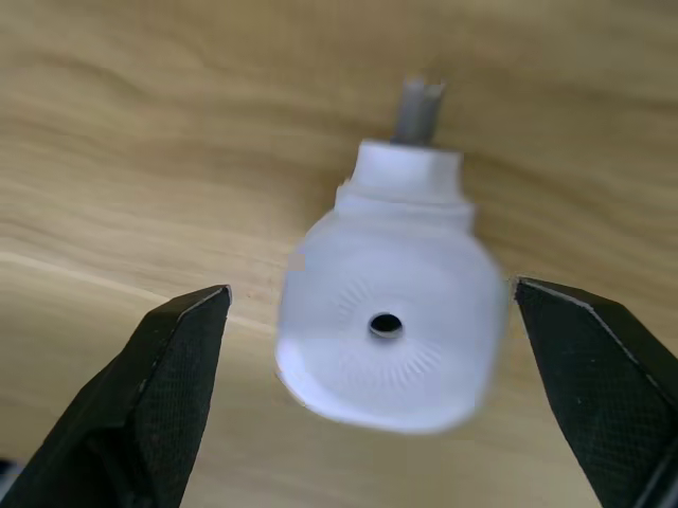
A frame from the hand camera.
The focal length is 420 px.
**From where this photo was taken, how far away is the heater located at <390, 330> (centimetres)? Leave out the unit.**
9.4

**Is pixel <631, 316> out past 3 centimeters from the camera?**
Yes.

**distance camera pixel <324, 107>
Use centimetres. Leave out the unit.**
12.7

**how far is the heater located at <390, 330> from pixel <324, 107> in real life
Use centimetres. Leave out the unit.**
7.2

**Range to pixel <126, 358> (centimetres)? Leave out the unit.**
6.6

